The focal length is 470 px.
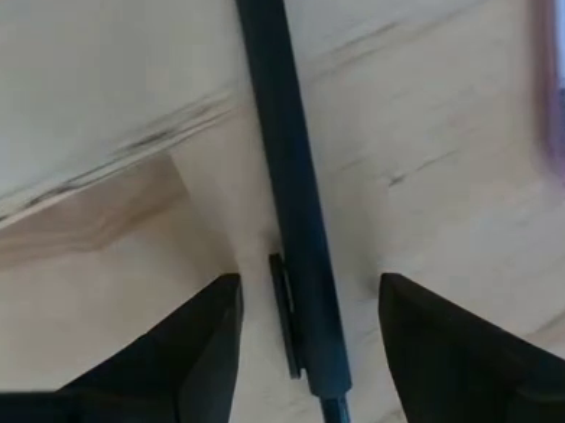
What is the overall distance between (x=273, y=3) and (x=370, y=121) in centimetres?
3.3

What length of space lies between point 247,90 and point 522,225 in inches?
2.84

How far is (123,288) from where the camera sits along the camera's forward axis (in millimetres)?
101

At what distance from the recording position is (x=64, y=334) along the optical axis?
100 millimetres

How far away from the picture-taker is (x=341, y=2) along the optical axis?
0.101m

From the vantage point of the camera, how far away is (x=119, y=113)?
0.097m

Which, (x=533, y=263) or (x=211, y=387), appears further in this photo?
(x=533, y=263)

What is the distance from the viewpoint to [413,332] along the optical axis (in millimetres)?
85

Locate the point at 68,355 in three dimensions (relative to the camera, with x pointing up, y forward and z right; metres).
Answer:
(-0.032, 0.101, -0.047)

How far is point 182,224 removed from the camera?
0.101 metres

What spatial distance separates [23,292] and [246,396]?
54mm

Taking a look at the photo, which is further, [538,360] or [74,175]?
[74,175]

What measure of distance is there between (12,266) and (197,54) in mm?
60

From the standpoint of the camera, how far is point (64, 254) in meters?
0.098

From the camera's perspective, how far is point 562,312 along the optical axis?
0.117 metres

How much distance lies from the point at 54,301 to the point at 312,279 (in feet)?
0.184

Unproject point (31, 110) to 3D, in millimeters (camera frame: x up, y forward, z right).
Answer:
(21, 94, -52)

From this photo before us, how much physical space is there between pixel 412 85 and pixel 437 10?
17 mm

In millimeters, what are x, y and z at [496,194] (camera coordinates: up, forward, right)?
(4, 111, 50)

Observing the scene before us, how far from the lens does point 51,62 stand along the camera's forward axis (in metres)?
0.094

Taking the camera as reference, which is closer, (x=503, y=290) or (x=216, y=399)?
(x=216, y=399)
